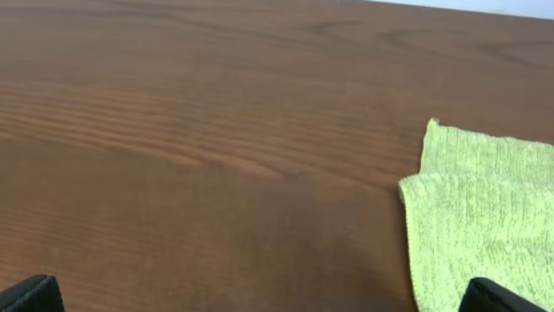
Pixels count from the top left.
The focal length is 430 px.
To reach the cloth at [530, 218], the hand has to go right.
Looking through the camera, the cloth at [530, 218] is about 29.5 centimeters away.
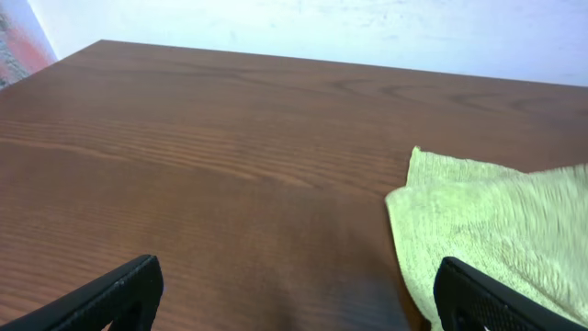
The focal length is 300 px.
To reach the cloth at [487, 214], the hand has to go right.
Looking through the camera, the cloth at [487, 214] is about 29.6 centimeters away.
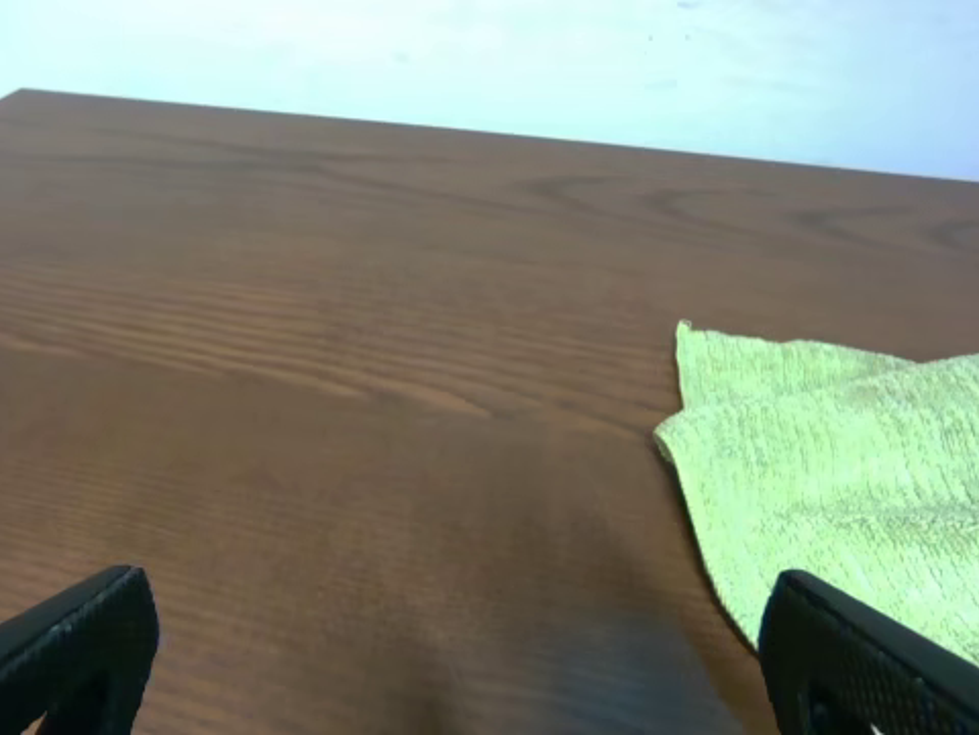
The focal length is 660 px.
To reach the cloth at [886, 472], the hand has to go right.
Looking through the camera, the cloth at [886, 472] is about 29.7 centimeters away.
